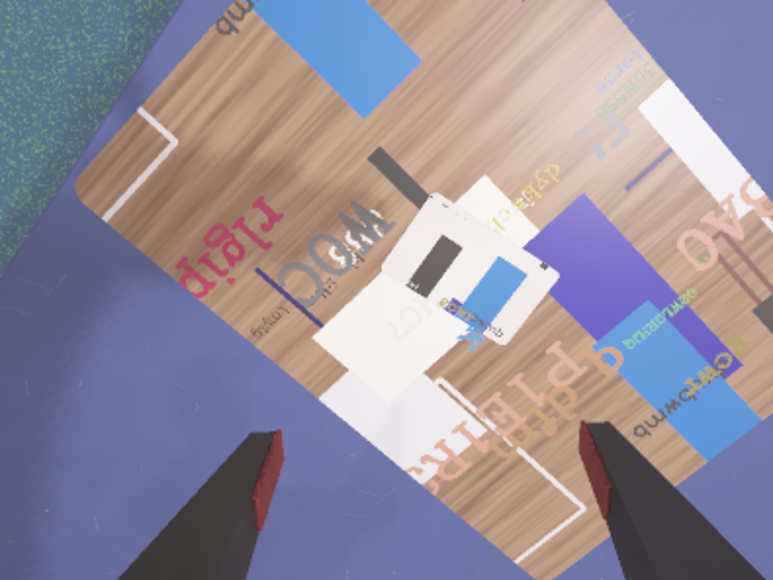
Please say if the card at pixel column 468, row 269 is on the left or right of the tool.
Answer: Right
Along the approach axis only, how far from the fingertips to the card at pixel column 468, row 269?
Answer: Around 18cm
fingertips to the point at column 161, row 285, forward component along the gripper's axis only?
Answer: Around 18cm
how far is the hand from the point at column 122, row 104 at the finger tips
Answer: Around 25cm
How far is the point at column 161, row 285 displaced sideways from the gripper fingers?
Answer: Left 15cm
